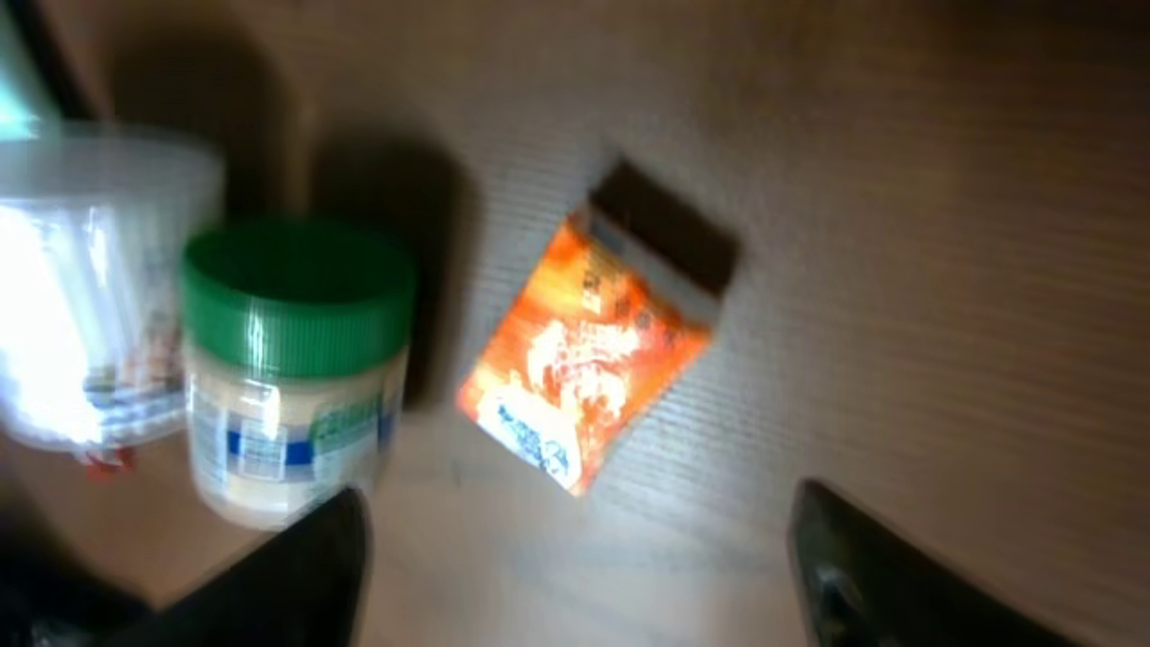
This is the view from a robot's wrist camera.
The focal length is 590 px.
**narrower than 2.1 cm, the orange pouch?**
no

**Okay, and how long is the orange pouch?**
Around 7.5 cm long.

